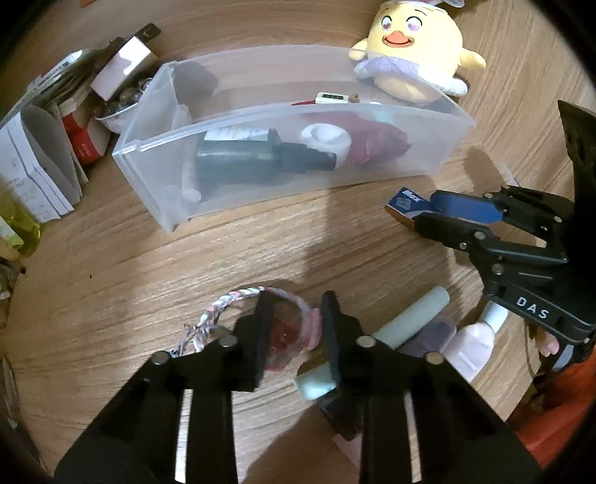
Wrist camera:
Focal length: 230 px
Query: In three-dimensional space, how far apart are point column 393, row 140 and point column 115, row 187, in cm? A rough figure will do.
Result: Approximately 25 cm.
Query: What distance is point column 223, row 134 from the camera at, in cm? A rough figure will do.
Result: Approximately 10 cm.
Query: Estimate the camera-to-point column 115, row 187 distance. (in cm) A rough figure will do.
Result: Approximately 17 cm.
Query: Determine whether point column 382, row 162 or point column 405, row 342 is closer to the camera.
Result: Point column 405, row 342.
